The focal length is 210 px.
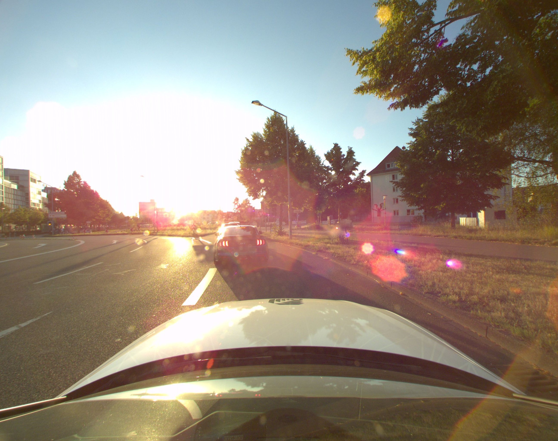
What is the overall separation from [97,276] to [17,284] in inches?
60.0

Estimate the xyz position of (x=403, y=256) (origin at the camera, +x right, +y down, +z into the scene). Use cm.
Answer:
(428, 131, 738)

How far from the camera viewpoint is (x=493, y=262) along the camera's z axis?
5.99 meters

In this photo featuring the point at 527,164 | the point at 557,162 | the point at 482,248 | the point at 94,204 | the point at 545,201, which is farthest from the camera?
the point at 94,204

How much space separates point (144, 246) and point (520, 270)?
17.1 metres

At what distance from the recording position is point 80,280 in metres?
5.58

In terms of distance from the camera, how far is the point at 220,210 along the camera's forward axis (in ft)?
127

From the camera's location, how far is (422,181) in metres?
15.9

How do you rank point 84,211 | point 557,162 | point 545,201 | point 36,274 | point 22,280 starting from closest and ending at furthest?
1. point 22,280
2. point 36,274
3. point 557,162
4. point 545,201
5. point 84,211

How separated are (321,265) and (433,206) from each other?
12830mm

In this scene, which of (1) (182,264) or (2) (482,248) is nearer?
(1) (182,264)

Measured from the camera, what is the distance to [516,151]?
45.9 feet

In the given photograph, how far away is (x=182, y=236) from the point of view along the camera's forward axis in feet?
80.4

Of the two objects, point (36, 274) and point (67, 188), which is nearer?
point (36, 274)

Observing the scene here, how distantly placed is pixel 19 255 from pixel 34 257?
6.93 ft

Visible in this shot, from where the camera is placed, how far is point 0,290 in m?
4.84

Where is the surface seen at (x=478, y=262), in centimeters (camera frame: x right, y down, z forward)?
(568, 123, 607)

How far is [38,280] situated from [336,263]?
8.51 m

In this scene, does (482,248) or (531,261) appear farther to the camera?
(482,248)

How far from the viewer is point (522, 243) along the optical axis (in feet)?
29.7

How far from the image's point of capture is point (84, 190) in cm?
4991

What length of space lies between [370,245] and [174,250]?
10.2 meters

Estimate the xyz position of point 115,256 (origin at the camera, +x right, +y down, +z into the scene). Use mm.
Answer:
(-7505, 1671, 9354)
